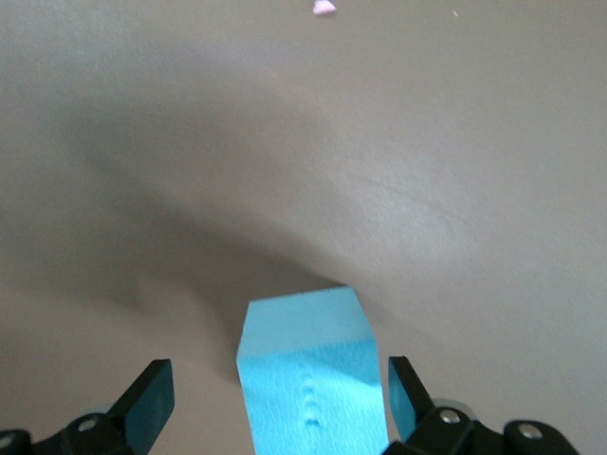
<question>Taking the light blue block at pixel x=306, y=365 as the closer one, how much farther is point x=284, y=283 in centimeters? Leave out the unit.</question>
<answer>5.5</answer>
<question>I want to know how far point x=368, y=45 is from the camera. [centimeters] Leave out the unit.</question>
<answer>18.6</answer>
<question>Quick check: how far is the light blue block at pixel x=306, y=365 from point x=209, y=28 in centimeters? Leave out the unit.</question>
<answer>16.5</answer>
